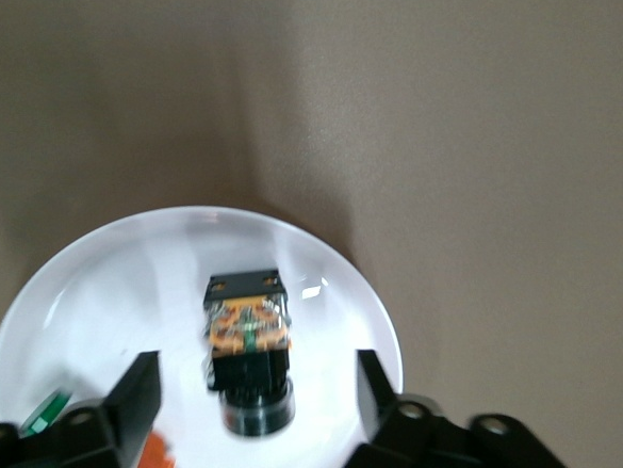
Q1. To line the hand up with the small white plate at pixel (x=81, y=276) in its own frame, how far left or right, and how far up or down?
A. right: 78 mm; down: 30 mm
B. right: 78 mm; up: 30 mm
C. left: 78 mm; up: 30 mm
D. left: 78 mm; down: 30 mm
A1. C.

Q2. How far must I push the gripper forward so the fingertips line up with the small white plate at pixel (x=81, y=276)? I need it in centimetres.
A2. 1.9 cm

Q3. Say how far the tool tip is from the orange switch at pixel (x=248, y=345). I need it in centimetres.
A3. 0.8 cm

